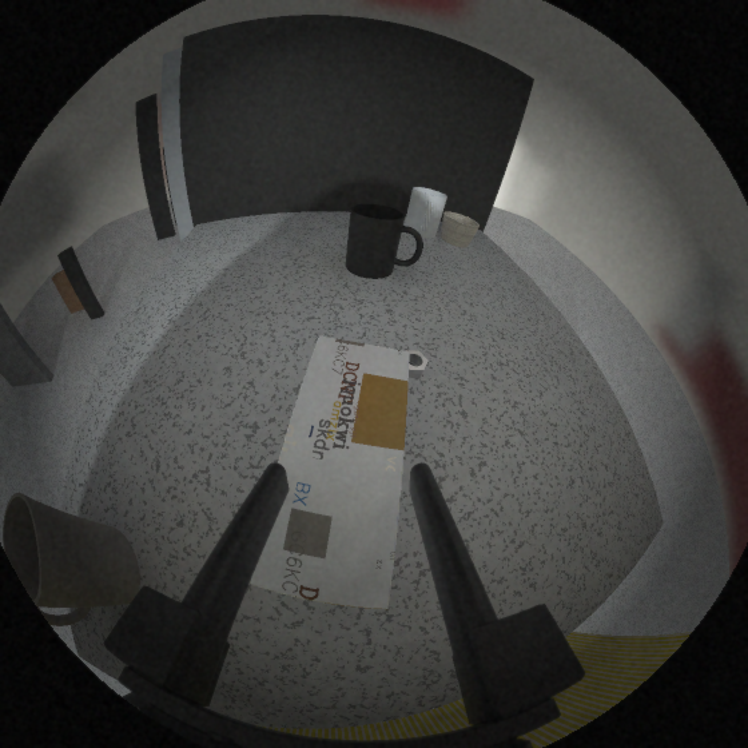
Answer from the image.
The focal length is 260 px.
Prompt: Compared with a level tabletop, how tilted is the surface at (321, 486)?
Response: 0°

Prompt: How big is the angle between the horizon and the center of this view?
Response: 53°

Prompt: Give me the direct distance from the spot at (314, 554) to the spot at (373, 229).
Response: 0.347 m

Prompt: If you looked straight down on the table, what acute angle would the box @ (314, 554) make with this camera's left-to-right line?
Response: 83°

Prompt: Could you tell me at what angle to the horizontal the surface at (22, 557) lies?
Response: 90°

